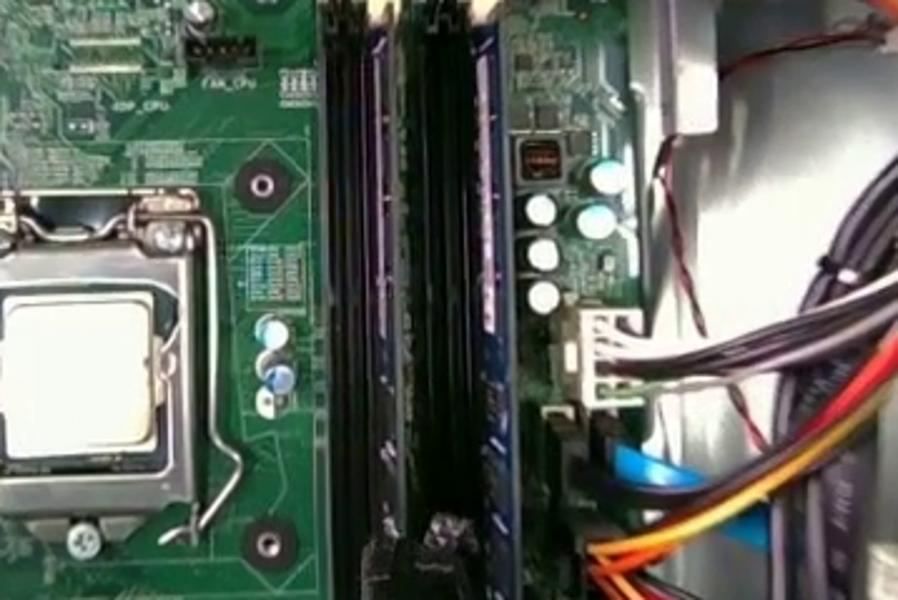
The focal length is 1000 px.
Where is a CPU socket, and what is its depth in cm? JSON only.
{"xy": [86, 310], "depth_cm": 20.4}
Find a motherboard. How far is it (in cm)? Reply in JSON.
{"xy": [23, 315], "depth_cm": 20.3}
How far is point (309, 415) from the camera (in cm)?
21.0
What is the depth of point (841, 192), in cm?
23.6
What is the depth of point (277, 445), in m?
0.210
